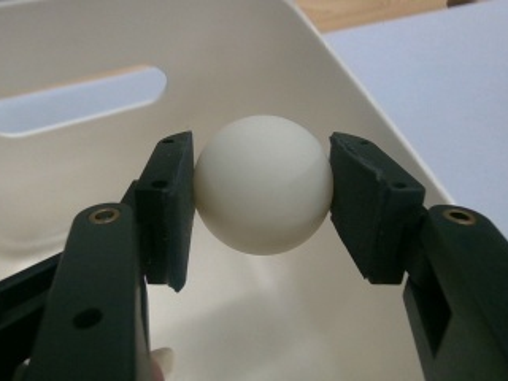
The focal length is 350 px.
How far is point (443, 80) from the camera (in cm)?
33.2
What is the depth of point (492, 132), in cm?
30.4
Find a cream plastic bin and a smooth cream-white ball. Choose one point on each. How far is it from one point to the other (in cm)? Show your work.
Cream plastic bin: at (348, 88), depth ≈ 11.4 cm
Smooth cream-white ball: at (264, 184), depth ≈ 10.2 cm
Offset in the image plane ≈ 4.4 cm
Depth offset = 11.4 - 10.2 = 1.2 cm
Total distance = sqrt(offset in the image plane^2 + depth offset^2) = sqrt(4.4^2 + 1.2^2) = 4.6 cm
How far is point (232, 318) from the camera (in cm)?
21.0
